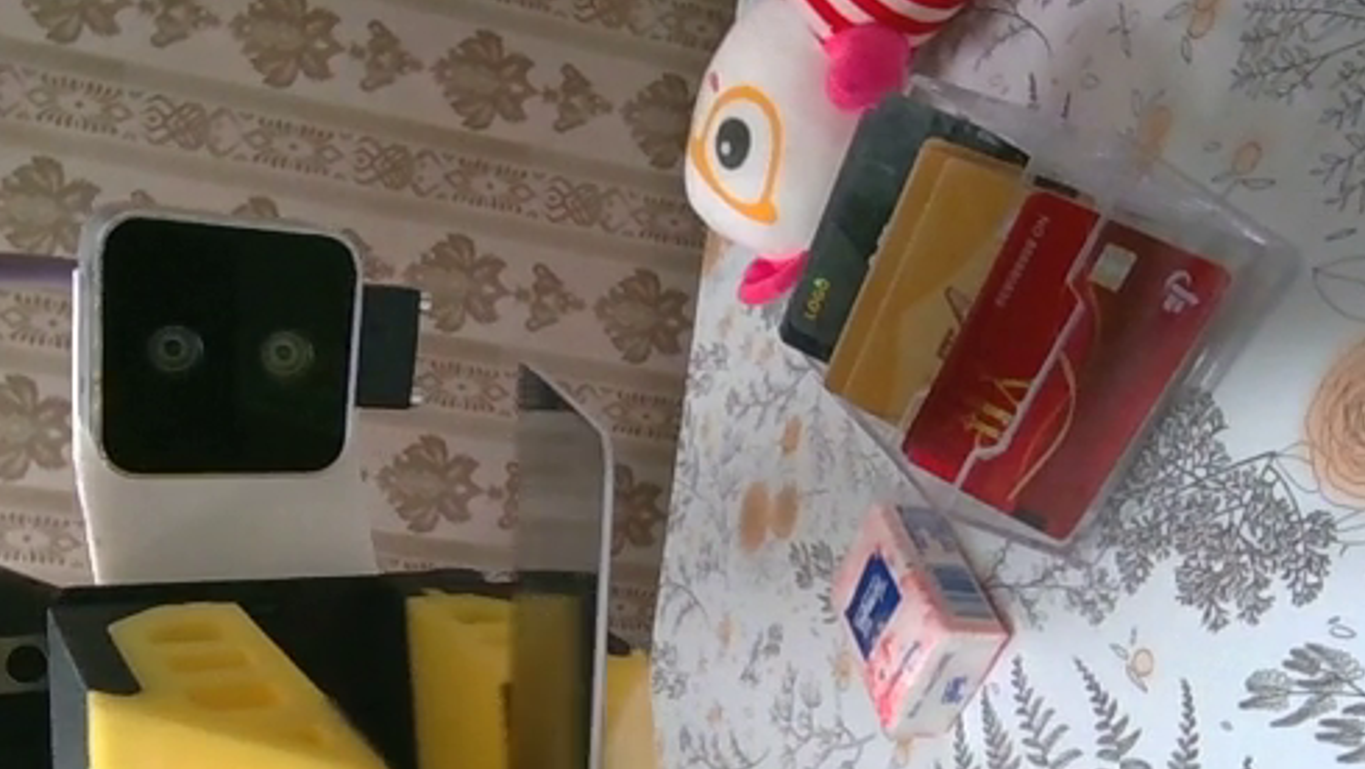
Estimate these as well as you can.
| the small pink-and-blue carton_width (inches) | 2.1 |
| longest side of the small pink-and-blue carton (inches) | 3.2 |
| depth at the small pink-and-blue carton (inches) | 14.7 |
